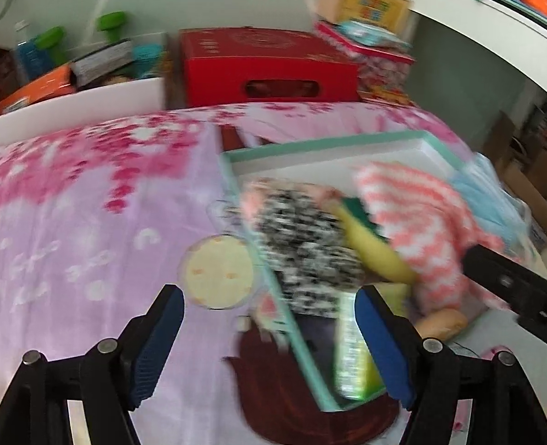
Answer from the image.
What depth does the camera see the surface at (379, 226) at?
Options: 178 millimeters | 378 millimeters
178 millimeters
Find the distance between the surface at (148, 137) and the camera.
Options: 180 millimeters | 305 millimeters
305 millimeters
Tell me the distance between the camera and the surface at (354, 427).
Options: 96 millimeters | 62 millimeters | 148 millimeters
148 millimeters
What's the spatial distance between the surface at (379, 226) and the surface at (148, 137)?
Options: 274 millimeters | 466 millimeters
274 millimeters
Find the depth of the surface at (501, 240).
Options: 81 millimeters | 174 millimeters
174 millimeters
